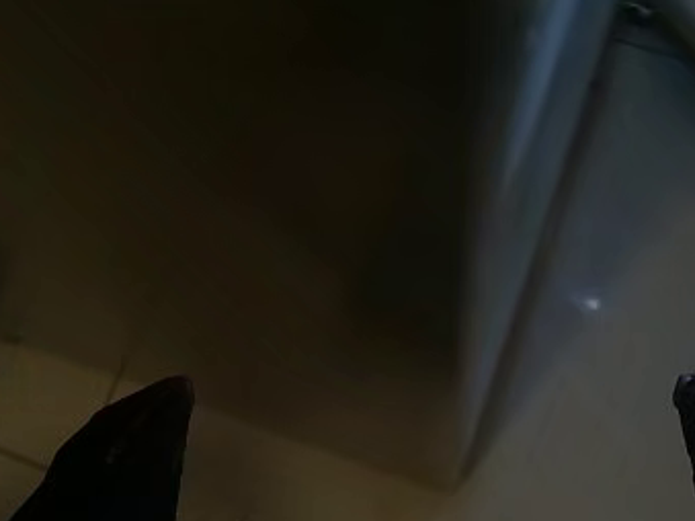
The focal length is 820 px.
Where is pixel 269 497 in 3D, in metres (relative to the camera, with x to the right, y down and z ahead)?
(-0.075, 0.229, 0.777)

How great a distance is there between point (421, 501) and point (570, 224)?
31.2cm

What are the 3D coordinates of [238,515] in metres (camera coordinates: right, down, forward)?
(-0.105, 0.247, 0.777)

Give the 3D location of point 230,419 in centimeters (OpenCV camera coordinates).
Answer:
(-11.5, 15.8, 80.5)

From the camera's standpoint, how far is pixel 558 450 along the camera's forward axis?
0.746m

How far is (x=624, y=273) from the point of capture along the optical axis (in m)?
0.796

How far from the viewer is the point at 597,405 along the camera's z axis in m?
0.755

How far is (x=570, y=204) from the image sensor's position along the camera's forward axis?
0.826 metres

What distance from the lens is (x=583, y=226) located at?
81.7 cm

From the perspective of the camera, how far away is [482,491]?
2.442 feet

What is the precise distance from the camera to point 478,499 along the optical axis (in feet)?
2.438

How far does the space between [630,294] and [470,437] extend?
0.226m

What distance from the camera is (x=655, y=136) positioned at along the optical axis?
0.841 m

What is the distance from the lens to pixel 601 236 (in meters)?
0.812
